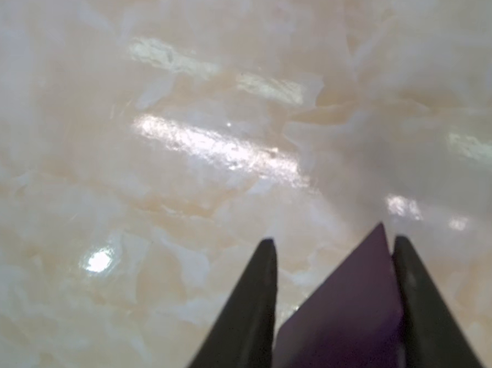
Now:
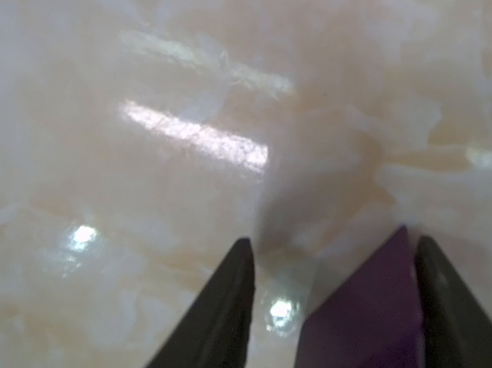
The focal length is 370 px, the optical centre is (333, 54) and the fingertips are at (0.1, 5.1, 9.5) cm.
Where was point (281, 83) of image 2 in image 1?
[211, 68]
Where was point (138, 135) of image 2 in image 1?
[114, 114]
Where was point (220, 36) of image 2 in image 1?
[167, 38]
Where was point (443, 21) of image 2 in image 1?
[318, 16]
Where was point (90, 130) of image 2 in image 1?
[81, 113]
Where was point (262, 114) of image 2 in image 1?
[200, 92]
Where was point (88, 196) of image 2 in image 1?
[82, 162]
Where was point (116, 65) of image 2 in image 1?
[97, 64]
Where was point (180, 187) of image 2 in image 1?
[146, 150]
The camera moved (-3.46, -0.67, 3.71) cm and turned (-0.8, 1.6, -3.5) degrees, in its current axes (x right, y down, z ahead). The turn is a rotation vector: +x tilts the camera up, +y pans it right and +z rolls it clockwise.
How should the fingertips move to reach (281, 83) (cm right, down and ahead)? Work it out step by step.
Same point in image 1: (211, 68)
Lens distortion: small
With the camera's turn undone = (211, 68) rotated by (0.8, -1.6, 3.5) degrees = (199, 55)
Shift in x = 199 − 281 = -82 px
Pixels from centre = 199 − 333 = -134 px
Depth = (focal length × move right − pixels from centre × move ahead) / shift = (370 × (-3.46) − (-134) × 3.71) / (-82) = (-1280.2 − (-497.14)) / (-82) = -783.06 / (-82) = 9.5 cm
Right of the camera = (x − centre x) × depth / focal length = (281 − 333) × 9.5 / 370 = -1.3 cm
Down from the camera = (y − centre y) × depth / focal length = (83 − 54) × 9.5 / 370 = 0.7 cm
Offset = (right, down, depth) − fingertips = (-1.3, 0.7, 9.5) − (0.1, 5.1, 9.5) = (-1.4, -4.4, 0.0) cm
Would closing now pinch that exact spot? no
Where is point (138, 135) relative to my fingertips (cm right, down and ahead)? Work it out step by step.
Same point in image 1: (114, 114)
Lens distortion: small
With the camera's turn undone = (114, 114) rotated by (0.8, -1.6, 3.5) degrees = (97, 96)
Shift in x = 97 − 138 = -41 px
Pixels from centre = 97 − 333 = -236 px
Depth = (focal length × move right − pixels from centre × move ahead) / shift = (370 × (-3.46) − (-236) × 3.71) / (-41) = (-1280.2 − (-875.56)) / (-41) = -404.64 / (-41) = 9.9 cm
Right of the camera ≈ -5.2 cm
Down from the camera ≈ 2.0 cm
Offset = (right, down, depth) − fingertips = (-5.2, 2.0, 9.9) − (0.1, 5.1, 9.5) = (-5.3, -3.1, 0.4) cm
Would closing now pinch that exact spot? no
